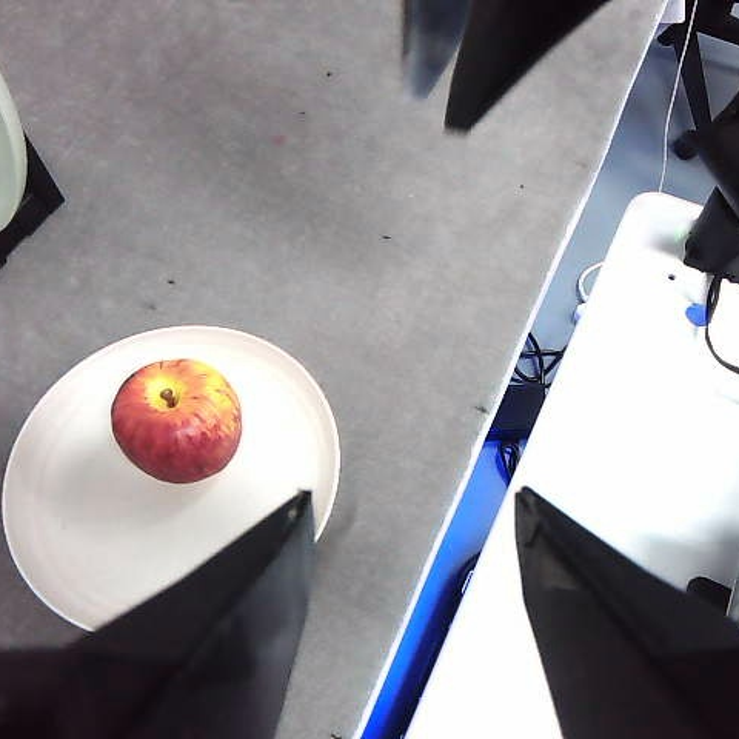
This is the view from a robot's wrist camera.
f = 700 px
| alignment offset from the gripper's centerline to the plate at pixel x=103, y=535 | 0.190 m left, 0.172 m down. |
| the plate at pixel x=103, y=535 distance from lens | 0.429 m. |
